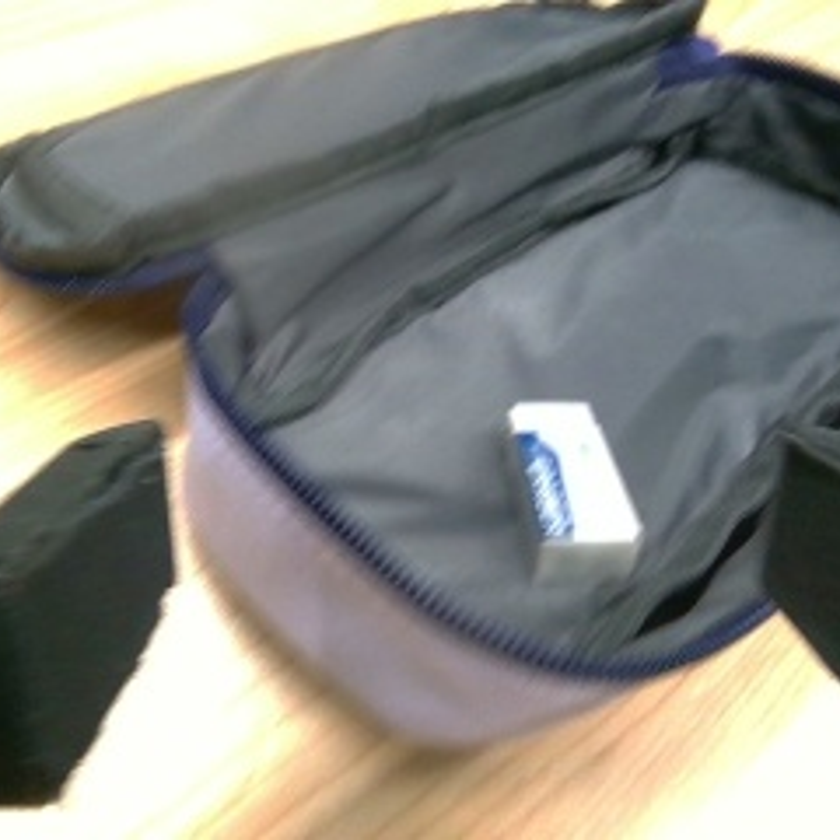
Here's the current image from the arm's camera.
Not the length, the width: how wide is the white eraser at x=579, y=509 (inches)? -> Something like 0.7 in.
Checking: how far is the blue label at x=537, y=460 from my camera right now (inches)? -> The blue label at x=537, y=460 sits about 6.1 in away.
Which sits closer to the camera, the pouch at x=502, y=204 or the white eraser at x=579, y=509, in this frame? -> Looks like the white eraser.
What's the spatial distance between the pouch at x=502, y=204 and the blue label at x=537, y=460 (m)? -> Best guess: 0.090 m.
